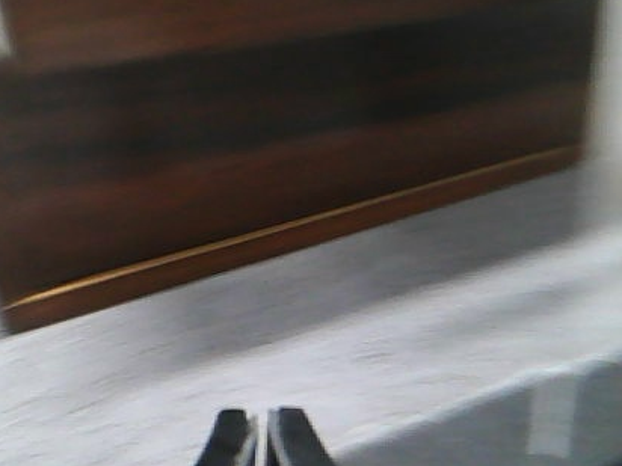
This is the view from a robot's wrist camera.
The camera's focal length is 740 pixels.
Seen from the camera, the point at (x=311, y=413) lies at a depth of 24.2 cm.
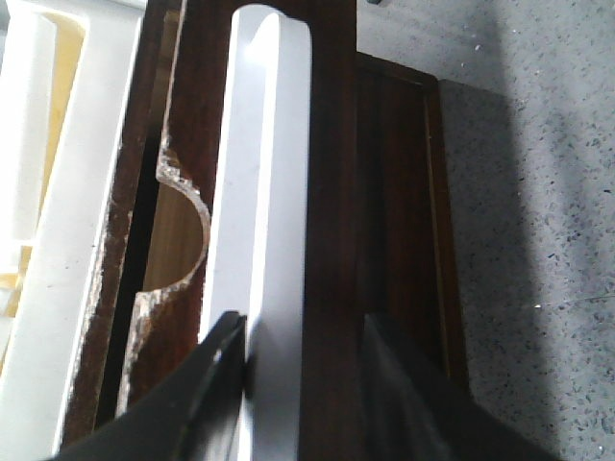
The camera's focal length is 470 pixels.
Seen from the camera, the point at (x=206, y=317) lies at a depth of 15.7 cm.
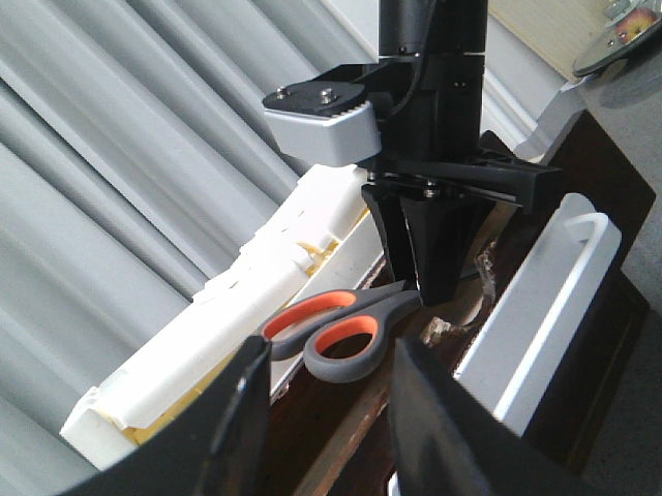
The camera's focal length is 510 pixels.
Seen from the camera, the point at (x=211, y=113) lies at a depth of 88.1 cm.
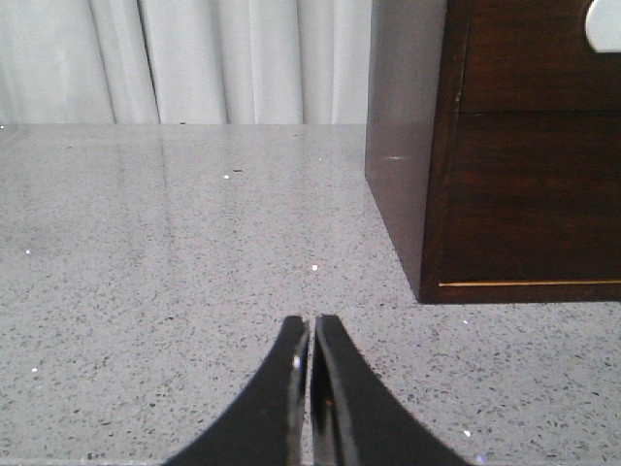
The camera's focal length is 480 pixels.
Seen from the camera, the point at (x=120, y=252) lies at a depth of 36.8 cm.
